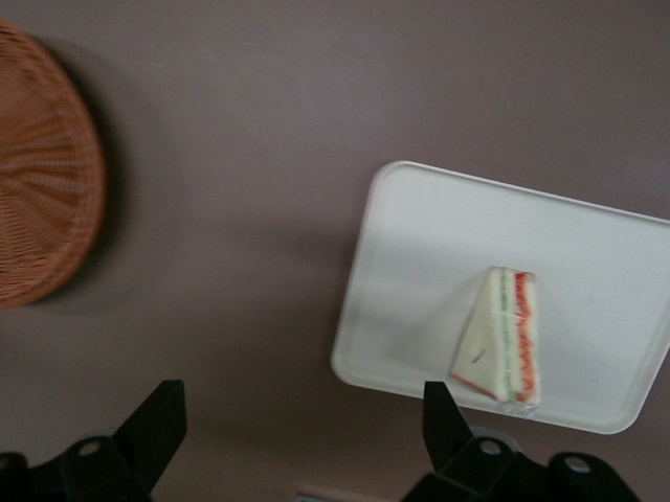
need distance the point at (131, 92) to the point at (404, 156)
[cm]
That's roughly 29.0 centimetres.

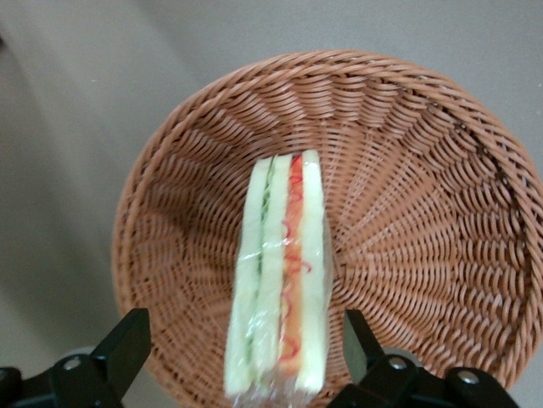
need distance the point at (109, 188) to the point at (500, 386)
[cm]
That's roughly 28.7 centimetres.

